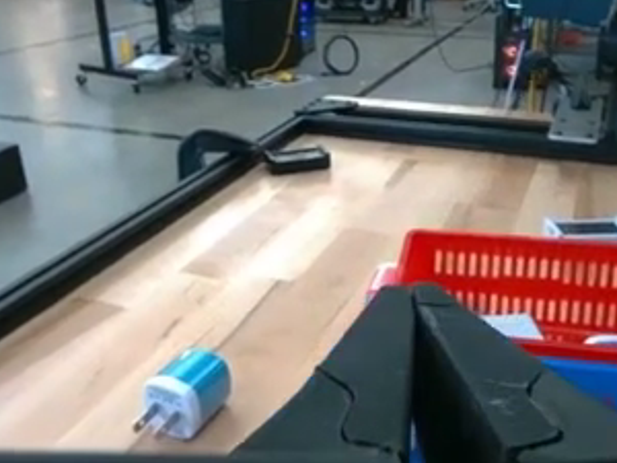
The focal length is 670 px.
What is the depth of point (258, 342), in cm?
40.5
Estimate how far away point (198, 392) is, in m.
0.327
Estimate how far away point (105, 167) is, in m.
3.011
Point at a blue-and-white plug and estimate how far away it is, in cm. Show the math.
Position in the image: (186, 392)
Edge pixels: (155, 423), (219, 359)
Size in pixels = sqrt((219 - 155)^2 + (423 - 359)^2) = 91 px
Physical size: about 4.3 cm
Distance = focal length * physical size / size in pixels = 670 * 4.3 / 91 = 31.7 cm
